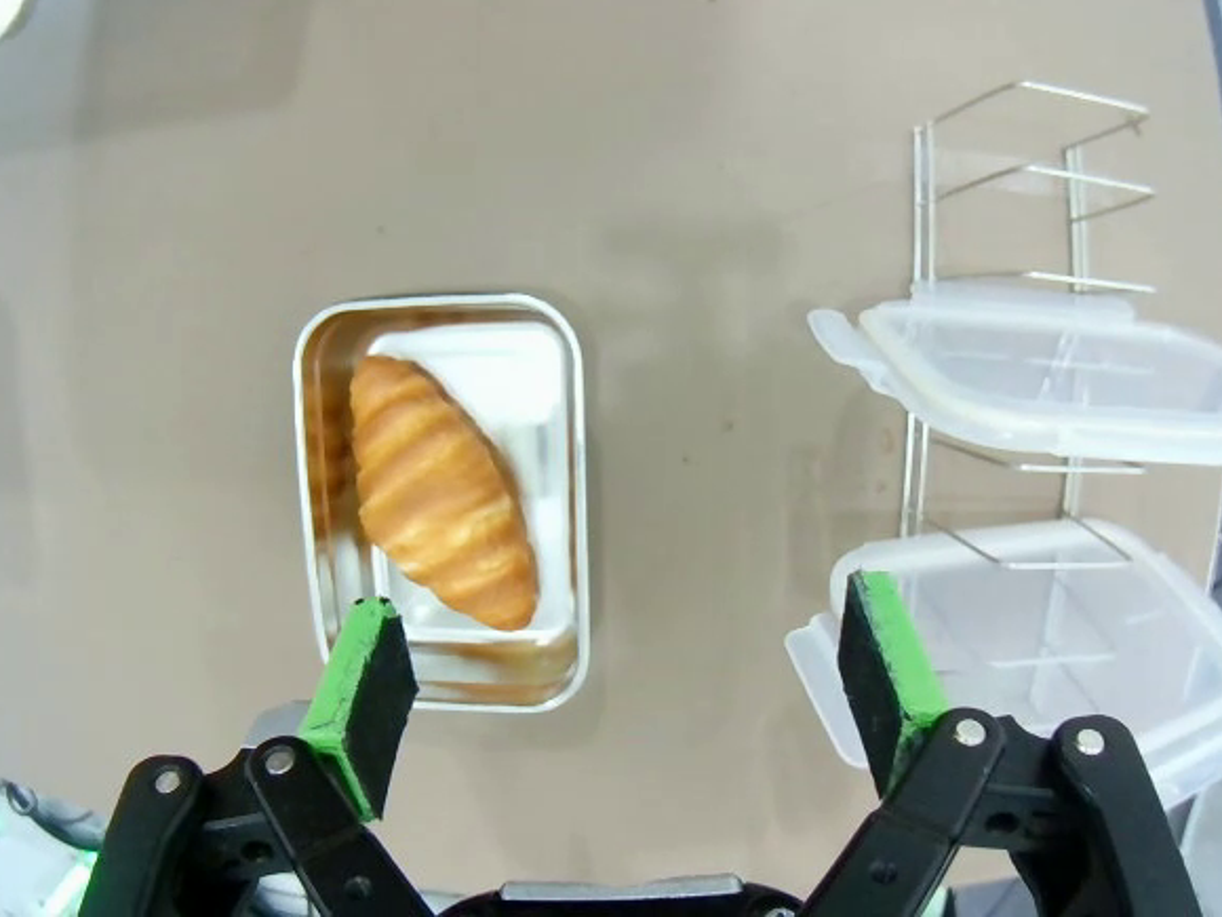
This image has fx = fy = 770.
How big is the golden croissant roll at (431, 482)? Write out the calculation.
Real size ≈ 12.7 cm
Opposite edges: (396, 360), (470, 617)
Size in pixels = √((470 − 396)² + (617 − 360)²) = 267 px
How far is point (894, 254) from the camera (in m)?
0.344
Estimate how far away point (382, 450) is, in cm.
33.6
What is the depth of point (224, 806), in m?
0.086
